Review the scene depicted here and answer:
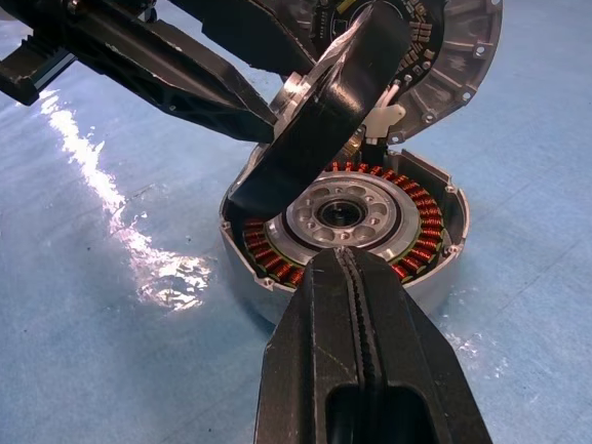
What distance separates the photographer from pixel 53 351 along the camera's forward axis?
16.4 centimetres

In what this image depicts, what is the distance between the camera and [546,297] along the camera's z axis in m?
0.163

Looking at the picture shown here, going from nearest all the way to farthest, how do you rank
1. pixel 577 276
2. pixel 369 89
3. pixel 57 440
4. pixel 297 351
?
pixel 297 351
pixel 369 89
pixel 57 440
pixel 577 276

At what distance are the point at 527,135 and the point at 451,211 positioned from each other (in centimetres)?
12.3

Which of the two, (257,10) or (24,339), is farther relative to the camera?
(24,339)

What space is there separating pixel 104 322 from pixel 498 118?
0.851 feet

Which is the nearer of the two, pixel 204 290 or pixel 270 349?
pixel 270 349

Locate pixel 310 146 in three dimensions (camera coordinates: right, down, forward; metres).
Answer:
(0.004, -0.021, 0.114)

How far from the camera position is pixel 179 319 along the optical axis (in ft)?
0.558

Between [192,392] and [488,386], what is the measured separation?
0.342 feet

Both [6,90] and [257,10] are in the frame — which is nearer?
[6,90]

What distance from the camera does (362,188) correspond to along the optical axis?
0.567 feet

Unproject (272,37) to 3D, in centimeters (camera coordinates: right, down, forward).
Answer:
(-0.9, -7.0, 15.2)

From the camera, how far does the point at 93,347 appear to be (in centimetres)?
16.4

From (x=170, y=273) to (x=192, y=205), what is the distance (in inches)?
1.96

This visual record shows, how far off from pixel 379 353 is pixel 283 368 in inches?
0.60

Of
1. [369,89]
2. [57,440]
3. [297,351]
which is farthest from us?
[57,440]

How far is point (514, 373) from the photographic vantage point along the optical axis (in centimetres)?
14.1

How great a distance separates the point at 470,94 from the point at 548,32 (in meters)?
0.277

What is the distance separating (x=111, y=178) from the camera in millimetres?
254

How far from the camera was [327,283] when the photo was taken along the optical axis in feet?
0.263

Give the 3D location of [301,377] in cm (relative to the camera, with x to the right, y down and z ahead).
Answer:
(0.1, 2.4, 6.2)

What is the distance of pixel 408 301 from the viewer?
2.99 inches
